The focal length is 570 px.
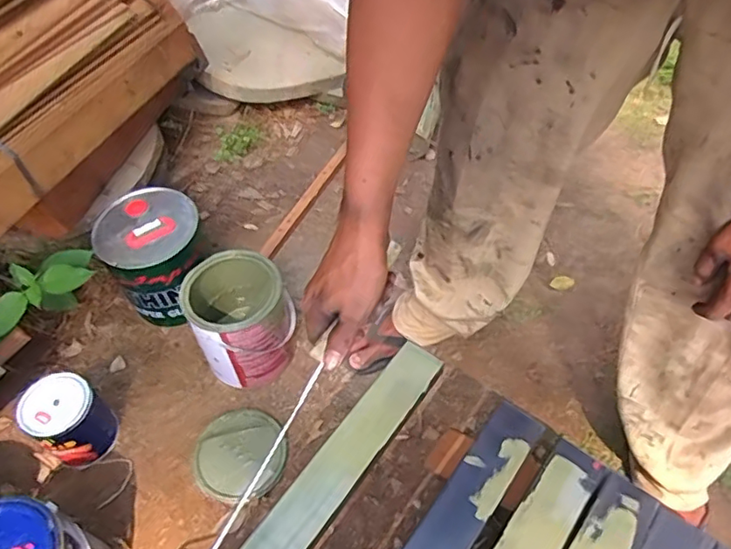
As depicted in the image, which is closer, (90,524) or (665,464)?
(665,464)

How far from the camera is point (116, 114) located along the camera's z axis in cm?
105.2

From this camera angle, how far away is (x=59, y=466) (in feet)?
3.12

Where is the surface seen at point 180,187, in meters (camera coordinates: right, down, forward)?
(-0.433, -0.203, 1.333)

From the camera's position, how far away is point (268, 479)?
36.68 inches

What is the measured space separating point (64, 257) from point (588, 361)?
0.96m

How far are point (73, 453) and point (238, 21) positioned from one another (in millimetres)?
1185

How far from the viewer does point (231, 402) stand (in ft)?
3.34

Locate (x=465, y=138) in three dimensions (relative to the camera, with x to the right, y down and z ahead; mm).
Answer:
(116, -159, 665)

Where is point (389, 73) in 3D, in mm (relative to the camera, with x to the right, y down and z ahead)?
(20, -160, 455)

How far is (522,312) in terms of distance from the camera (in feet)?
3.63

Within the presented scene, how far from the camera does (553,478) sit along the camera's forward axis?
0.64 m

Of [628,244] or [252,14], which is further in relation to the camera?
[252,14]

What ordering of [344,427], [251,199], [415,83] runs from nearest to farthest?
[415,83] → [344,427] → [251,199]

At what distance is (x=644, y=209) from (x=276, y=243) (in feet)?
2.70

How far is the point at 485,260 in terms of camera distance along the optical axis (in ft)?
2.79

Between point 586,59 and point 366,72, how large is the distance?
0.24m

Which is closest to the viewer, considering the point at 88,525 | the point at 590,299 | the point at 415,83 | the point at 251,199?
the point at 415,83

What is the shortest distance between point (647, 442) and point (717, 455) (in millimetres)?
85

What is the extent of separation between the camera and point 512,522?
2.010 ft

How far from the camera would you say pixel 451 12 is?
449 mm

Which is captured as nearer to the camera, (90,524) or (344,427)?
(344,427)

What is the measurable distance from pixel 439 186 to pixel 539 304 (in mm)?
489
